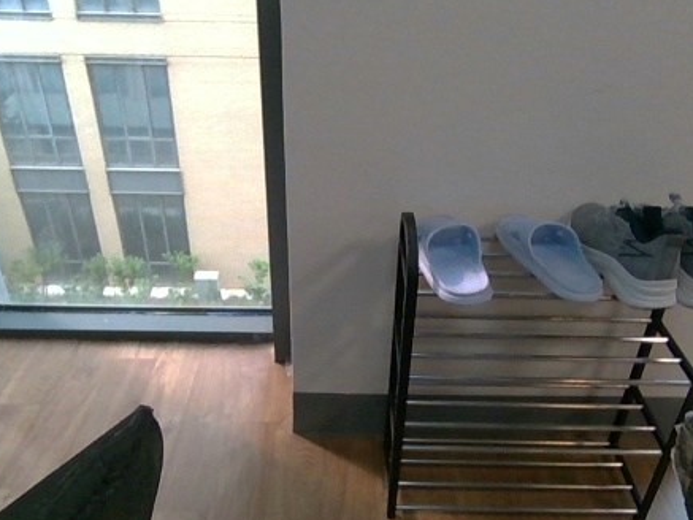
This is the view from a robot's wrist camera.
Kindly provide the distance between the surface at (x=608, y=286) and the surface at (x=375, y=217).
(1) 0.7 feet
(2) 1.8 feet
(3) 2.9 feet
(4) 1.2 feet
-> 4
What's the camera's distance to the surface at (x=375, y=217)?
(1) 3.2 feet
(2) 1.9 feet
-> 1
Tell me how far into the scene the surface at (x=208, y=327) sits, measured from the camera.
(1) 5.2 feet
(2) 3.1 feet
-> 1
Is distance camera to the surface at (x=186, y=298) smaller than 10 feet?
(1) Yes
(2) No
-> 1
